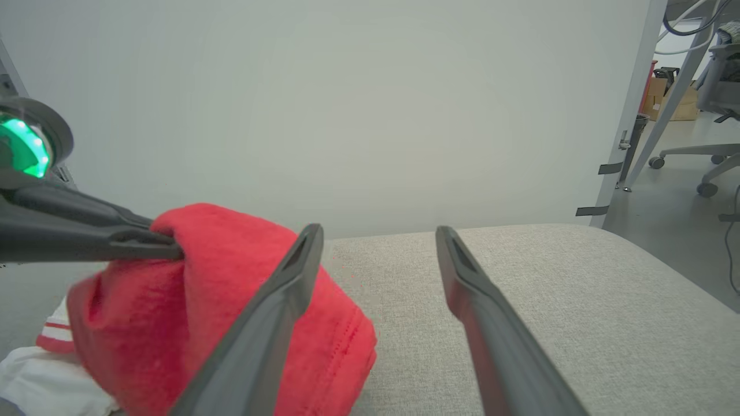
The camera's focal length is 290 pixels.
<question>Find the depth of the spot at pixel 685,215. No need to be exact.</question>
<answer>106 centimeters</answer>
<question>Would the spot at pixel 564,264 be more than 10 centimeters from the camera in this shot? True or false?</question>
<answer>true</answer>
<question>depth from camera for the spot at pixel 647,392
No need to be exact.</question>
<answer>19 centimeters</answer>
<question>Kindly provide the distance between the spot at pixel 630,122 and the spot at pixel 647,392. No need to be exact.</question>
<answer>48 centimeters</answer>
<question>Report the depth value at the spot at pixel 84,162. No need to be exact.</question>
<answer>59 centimeters</answer>
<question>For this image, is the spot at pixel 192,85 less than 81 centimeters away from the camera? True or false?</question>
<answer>true</answer>
